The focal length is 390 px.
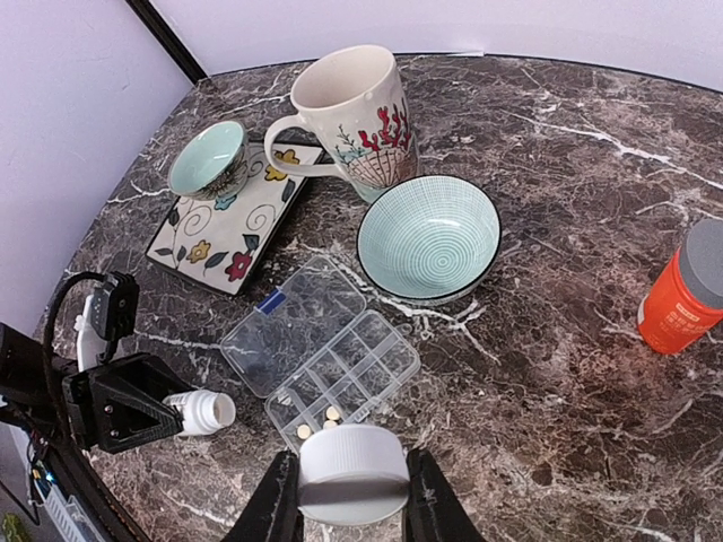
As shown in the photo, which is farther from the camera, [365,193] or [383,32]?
[383,32]

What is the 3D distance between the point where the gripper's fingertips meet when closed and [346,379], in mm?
225

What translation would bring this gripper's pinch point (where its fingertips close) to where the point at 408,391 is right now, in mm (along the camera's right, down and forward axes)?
(45, 42, 200)

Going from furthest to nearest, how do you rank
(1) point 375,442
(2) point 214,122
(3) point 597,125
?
1. (2) point 214,122
2. (3) point 597,125
3. (1) point 375,442

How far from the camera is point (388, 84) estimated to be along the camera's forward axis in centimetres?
27.4

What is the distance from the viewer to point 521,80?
40.7cm

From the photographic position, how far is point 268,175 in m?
0.469

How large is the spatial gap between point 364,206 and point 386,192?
8.3 cm

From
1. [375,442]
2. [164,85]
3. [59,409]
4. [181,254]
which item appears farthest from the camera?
[164,85]

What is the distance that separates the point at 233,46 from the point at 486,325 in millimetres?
728

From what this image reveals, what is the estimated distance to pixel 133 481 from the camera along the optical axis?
34.2cm

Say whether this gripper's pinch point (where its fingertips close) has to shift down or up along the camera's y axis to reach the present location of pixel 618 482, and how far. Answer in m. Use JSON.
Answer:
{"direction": "down", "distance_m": 0.096}

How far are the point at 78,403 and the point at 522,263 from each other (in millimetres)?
383

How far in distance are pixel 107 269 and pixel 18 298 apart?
26.8cm

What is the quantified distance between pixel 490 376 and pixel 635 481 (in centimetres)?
14.2

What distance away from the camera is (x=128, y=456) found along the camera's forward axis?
0.361 m

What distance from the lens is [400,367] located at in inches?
12.01

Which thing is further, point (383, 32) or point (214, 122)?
point (214, 122)

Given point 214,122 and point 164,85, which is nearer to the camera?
point 214,122

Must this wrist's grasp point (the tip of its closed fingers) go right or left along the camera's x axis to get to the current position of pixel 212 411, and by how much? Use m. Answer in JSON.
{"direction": "left", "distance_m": 0.095}

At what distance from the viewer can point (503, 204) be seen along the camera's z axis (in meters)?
0.339

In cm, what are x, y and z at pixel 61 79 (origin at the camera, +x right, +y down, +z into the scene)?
(-56.7, -37.7, 54.7)

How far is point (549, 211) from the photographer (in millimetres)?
318

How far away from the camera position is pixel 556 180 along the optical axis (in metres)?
0.329

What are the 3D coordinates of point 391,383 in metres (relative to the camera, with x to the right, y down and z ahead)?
(0.033, 0.089, 0.301)

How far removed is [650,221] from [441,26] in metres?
0.392

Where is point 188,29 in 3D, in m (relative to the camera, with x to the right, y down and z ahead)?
(-0.353, -0.524, 0.677)
